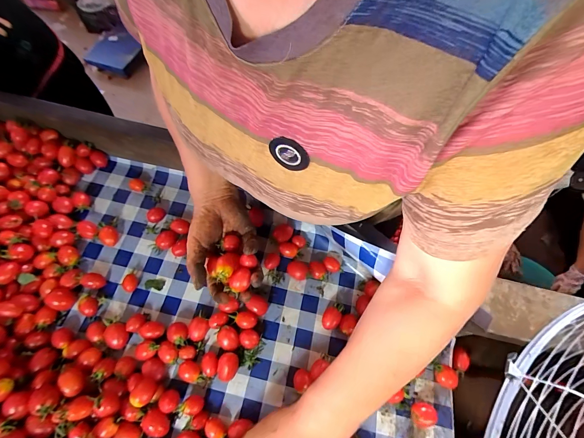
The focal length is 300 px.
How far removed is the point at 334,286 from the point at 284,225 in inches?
4.74

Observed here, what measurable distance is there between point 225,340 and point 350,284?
0.650 ft

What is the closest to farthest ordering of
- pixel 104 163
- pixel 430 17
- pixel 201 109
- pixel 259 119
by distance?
pixel 430 17 → pixel 259 119 → pixel 201 109 → pixel 104 163

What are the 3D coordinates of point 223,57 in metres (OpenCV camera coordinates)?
(-0.053, -0.125, 0.233)

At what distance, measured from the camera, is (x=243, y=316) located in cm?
41.3

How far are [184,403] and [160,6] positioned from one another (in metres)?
0.41

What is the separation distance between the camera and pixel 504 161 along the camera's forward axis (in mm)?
168

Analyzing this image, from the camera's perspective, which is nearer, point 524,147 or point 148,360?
point 524,147

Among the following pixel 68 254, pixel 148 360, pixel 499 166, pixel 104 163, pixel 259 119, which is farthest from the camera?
pixel 104 163

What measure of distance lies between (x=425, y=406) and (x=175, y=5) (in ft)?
1.65

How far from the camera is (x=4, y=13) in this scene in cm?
67.5

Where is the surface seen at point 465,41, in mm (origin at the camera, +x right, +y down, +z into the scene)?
(80, -81, 138)

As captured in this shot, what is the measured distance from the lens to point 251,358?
0.40 m

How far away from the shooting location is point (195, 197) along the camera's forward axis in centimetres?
40.0

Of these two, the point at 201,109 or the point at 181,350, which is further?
the point at 181,350

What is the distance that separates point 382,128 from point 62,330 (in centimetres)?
46.8

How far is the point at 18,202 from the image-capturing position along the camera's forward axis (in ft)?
1.45

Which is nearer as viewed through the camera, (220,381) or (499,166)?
(499,166)

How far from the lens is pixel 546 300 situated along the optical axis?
0.48 meters

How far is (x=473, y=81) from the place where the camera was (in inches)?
5.34

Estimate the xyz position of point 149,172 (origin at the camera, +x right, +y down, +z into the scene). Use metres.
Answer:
(-0.245, -0.080, 0.516)

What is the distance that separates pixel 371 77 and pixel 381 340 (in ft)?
0.75

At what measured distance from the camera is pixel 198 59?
0.24 meters
